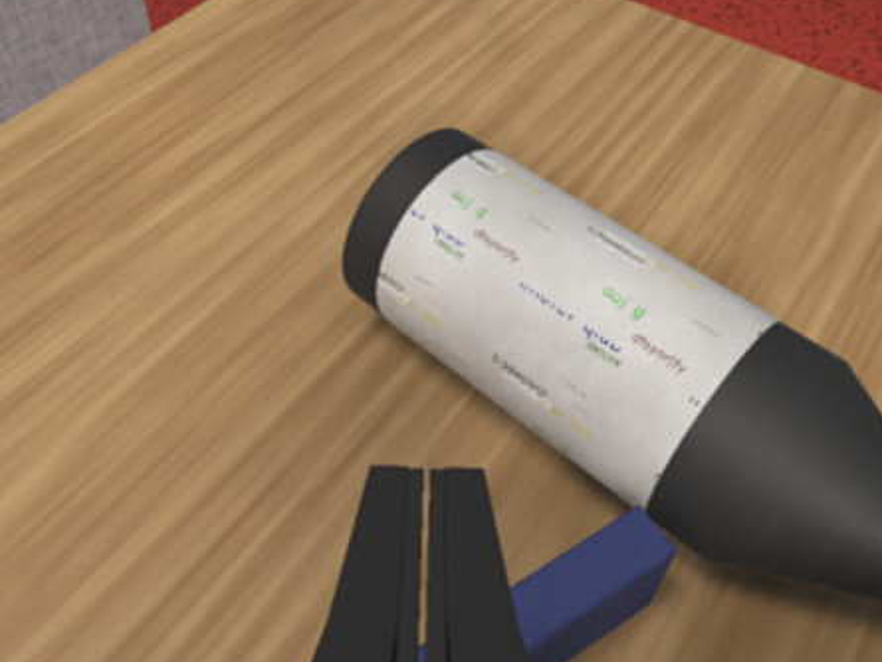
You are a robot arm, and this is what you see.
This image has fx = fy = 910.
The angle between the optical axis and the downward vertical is 38 degrees.
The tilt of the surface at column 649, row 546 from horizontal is 0 degrees.
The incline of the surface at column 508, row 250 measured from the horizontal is 24 degrees.
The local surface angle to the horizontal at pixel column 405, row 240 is 49 degrees.
